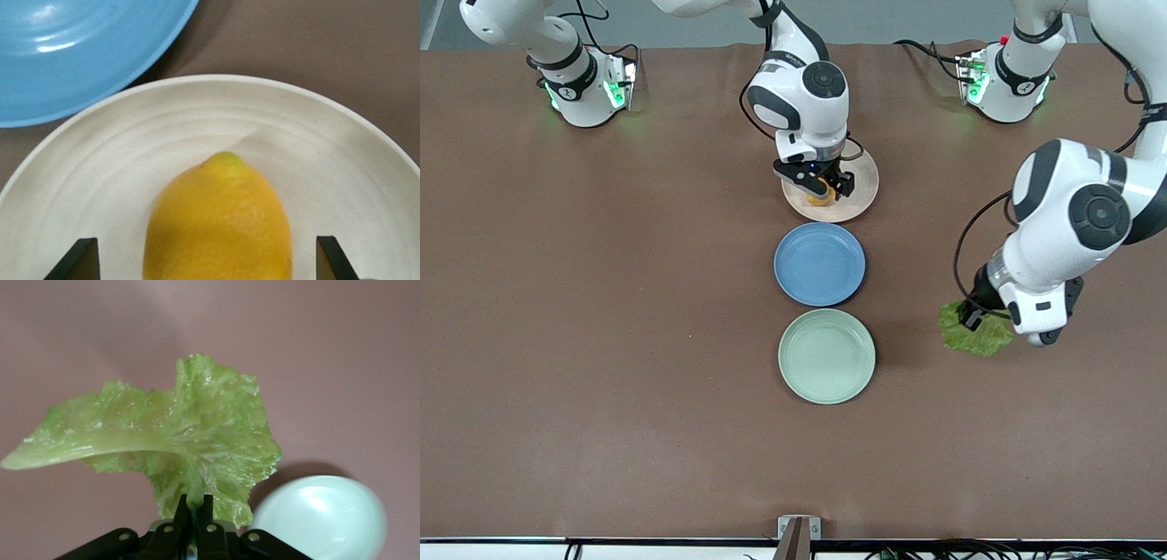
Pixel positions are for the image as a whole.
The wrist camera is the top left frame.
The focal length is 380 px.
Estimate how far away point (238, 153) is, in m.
0.177
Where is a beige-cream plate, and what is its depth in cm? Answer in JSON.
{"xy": [358, 163], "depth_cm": 16.8}
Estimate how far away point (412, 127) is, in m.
0.186
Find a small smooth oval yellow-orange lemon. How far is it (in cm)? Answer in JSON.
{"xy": [217, 256], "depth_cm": 13.3}
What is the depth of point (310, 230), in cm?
18.3
